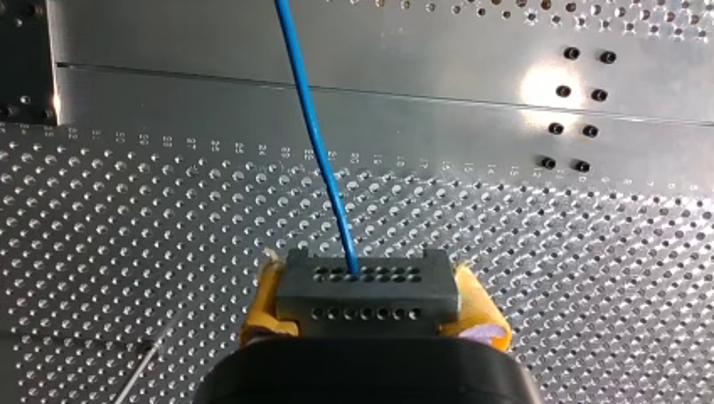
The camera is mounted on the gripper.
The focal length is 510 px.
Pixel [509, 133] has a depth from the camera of 17 inches.
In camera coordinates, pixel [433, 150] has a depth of 17 inches.
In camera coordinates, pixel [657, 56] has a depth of 16 inches.
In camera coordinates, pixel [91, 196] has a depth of 18 inches.
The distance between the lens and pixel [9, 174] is 17 inches.
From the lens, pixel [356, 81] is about 16 inches away.
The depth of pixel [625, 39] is 16 inches.
